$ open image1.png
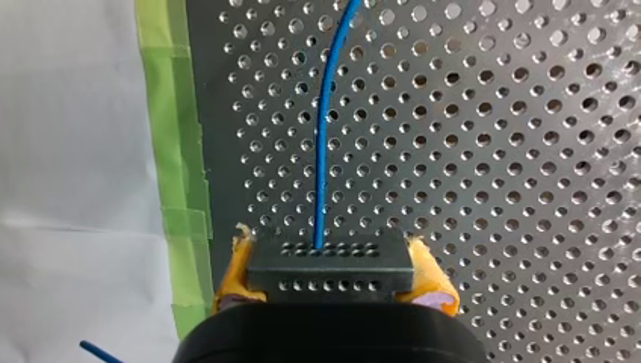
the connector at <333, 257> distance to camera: 11.4cm.
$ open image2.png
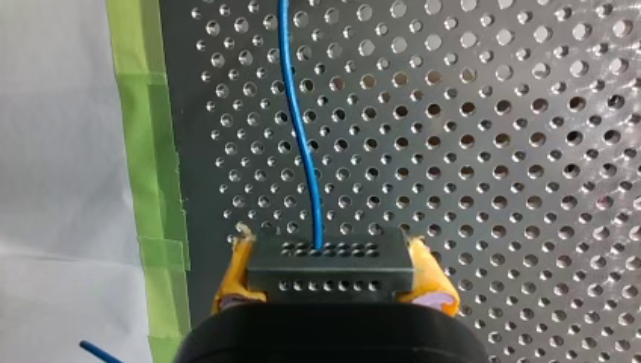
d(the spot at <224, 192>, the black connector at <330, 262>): 23.5cm.
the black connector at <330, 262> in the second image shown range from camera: 11.3cm.
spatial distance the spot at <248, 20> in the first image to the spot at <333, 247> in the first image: 23.5cm.
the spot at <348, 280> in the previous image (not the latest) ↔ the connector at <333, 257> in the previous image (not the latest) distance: 0.7cm.
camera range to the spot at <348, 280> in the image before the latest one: 11.0cm.
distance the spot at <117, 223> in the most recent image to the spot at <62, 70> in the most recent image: 12.2cm.
